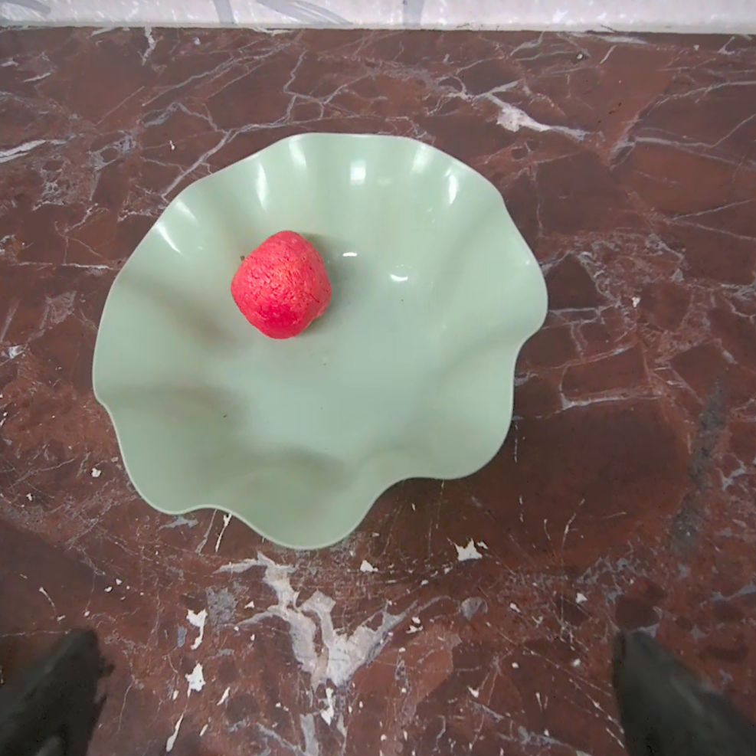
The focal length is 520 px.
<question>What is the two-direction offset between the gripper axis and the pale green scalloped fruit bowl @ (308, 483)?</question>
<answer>To center the pale green scalloped fruit bowl @ (308, 483) on the tool axis, the gripper moves 1.8 cm left and 7.7 cm down.</answer>
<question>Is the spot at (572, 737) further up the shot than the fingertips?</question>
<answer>No.</answer>
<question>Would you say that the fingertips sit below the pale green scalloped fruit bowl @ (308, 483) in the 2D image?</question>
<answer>Yes.</answer>
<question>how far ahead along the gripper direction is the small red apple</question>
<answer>21.2 cm from the fingertips.</answer>
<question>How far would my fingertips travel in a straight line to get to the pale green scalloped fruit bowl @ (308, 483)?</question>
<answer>The pale green scalloped fruit bowl is 15.9 cm away.</answer>
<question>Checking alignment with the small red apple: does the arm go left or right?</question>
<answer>Left.</answer>
